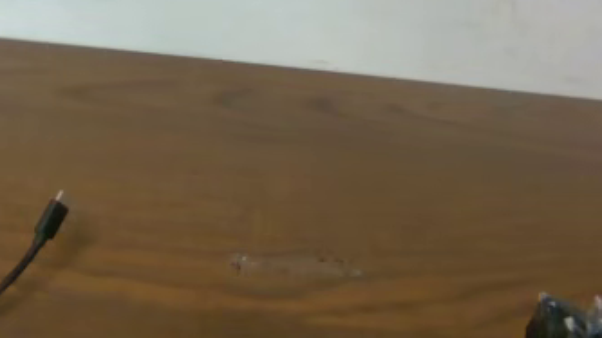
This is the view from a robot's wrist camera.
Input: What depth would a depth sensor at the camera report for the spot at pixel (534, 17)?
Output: 62.5 cm.
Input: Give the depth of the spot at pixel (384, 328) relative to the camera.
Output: 33.7 cm.
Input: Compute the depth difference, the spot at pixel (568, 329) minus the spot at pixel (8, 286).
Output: -20.1 cm.
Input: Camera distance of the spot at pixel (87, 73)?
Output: 53.3 cm.
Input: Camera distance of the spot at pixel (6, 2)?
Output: 55.3 cm.
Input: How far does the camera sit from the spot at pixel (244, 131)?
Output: 49.4 cm.
